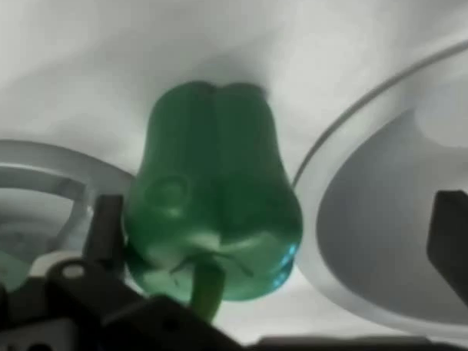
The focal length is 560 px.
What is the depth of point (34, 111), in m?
0.19
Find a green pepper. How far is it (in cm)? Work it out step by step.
Pixel: (212, 218)
Edges: (124, 223), (286, 175)
Size in pixels = √((286 − 124)² + (223 − 175)²) = 169 px
Actual size ≈ 4.2 cm
Distance from the camera = focal length × actual size ÷ size in pixels = 560 × 4.2 ÷ 169 = 13.9 cm
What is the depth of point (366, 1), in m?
0.15
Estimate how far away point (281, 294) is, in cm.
24.5
